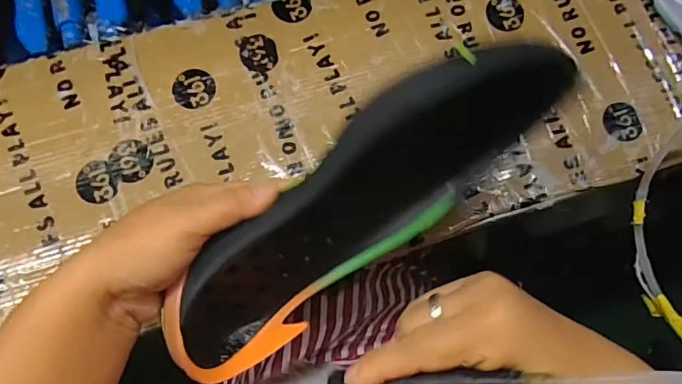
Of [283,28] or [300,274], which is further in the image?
[283,28]

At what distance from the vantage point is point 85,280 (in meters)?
0.236

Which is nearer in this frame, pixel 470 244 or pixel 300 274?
pixel 300 274

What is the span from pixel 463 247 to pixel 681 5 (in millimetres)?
725

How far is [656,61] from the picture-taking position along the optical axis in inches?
15.60

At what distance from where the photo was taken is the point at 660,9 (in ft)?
1.316

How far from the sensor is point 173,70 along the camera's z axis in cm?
39.5

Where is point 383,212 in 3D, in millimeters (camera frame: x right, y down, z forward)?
(27, 13, 302)

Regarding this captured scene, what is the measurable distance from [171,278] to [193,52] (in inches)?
8.73

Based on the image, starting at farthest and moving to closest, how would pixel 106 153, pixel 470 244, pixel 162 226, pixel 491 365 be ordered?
pixel 470 244, pixel 106 153, pixel 162 226, pixel 491 365

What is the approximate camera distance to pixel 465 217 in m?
0.367

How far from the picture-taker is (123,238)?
237 mm

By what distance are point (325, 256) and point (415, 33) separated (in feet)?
0.702

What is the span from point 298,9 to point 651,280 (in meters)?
0.371

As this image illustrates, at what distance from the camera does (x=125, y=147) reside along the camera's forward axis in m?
0.380

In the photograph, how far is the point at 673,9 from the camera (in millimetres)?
393

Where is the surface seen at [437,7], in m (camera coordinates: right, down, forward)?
(0.083, -0.157, 0.407)

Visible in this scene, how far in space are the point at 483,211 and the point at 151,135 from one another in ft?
0.882

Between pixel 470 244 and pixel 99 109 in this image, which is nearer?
pixel 99 109

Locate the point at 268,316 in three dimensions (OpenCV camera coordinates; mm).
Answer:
(-47, 82, 310)

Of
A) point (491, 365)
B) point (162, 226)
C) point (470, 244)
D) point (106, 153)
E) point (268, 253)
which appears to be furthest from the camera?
point (470, 244)

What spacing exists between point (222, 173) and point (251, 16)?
13.8cm

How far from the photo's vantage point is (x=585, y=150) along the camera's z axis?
0.379m
